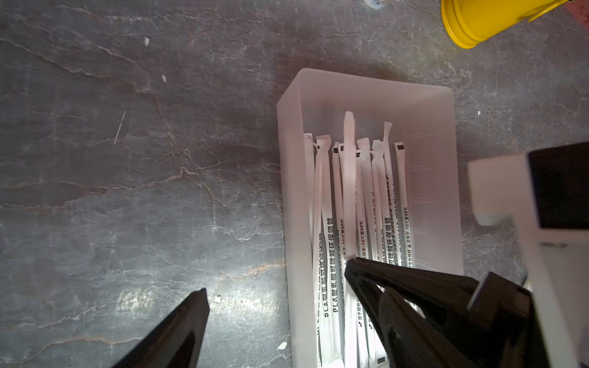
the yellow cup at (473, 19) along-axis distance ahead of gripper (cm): 26.7
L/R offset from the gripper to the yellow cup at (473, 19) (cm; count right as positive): +23.7
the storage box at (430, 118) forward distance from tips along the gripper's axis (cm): 17.5
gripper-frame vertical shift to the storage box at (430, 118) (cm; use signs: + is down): -4.4
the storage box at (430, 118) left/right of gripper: right
